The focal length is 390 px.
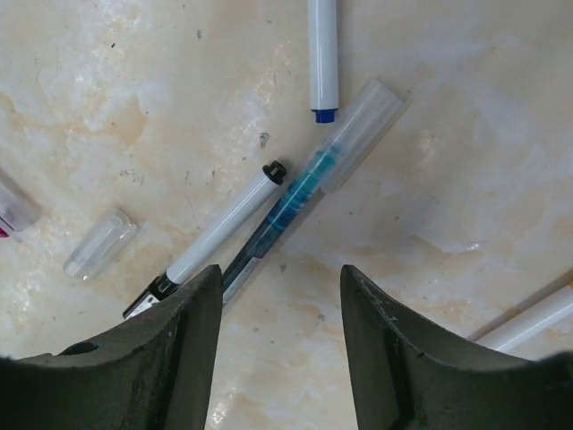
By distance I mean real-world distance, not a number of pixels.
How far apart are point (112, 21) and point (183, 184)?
6.7 cm

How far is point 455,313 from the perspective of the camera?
0.163m

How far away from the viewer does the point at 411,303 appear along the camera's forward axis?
0.542ft

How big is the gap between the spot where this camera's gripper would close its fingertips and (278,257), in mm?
20

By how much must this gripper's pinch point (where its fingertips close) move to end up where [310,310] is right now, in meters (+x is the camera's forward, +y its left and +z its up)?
(0.027, -0.013, -0.022)

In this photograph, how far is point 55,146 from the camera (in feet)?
0.555

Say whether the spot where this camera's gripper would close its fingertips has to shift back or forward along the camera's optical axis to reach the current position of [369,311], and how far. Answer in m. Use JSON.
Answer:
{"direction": "back", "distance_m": 0.052}

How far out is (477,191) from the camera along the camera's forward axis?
14.4 cm

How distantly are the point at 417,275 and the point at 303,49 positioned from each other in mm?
100

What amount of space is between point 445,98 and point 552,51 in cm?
3.5

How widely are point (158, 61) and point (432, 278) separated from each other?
0.456 feet

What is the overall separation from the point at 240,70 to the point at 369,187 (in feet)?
0.216

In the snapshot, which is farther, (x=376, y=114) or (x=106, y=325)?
(x=106, y=325)

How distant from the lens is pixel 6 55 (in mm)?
158

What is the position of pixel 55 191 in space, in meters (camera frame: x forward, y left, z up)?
(0.178, 0.106, 0.011)

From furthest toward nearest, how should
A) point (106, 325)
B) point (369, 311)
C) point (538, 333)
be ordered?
point (106, 325)
point (538, 333)
point (369, 311)

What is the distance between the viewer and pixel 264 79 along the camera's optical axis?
143mm

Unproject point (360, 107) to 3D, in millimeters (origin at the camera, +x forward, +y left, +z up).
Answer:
(139, -27, 39)

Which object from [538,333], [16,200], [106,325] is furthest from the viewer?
[106,325]

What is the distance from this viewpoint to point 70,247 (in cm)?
18.8

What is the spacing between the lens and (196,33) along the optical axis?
0.142m

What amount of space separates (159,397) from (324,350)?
12.1 cm

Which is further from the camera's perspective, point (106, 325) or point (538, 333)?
point (106, 325)

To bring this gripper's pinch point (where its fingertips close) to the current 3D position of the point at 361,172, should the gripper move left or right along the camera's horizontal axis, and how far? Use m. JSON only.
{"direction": "right", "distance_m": 0.031}

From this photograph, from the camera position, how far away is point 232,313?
0.185 meters

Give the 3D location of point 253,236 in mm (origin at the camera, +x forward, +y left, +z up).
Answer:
(160, 13, -9)
